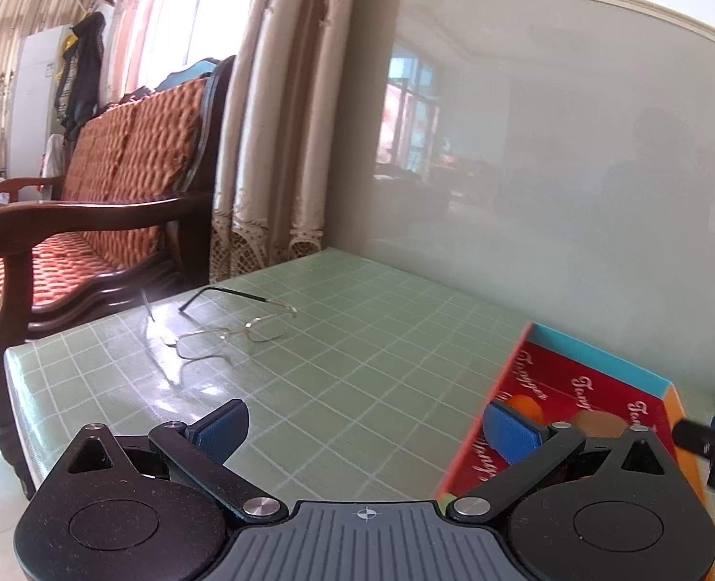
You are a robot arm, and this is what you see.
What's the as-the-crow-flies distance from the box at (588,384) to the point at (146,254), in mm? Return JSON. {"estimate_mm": 826}
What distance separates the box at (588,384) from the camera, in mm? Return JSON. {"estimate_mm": 282}
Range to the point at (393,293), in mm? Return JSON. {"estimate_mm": 474}
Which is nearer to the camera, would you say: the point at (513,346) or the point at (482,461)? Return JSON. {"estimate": "point at (482,461)"}
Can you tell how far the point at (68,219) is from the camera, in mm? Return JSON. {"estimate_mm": 429}
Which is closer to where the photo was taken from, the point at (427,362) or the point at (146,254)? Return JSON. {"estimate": "point at (427,362)"}
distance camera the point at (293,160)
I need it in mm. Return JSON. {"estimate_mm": 613}
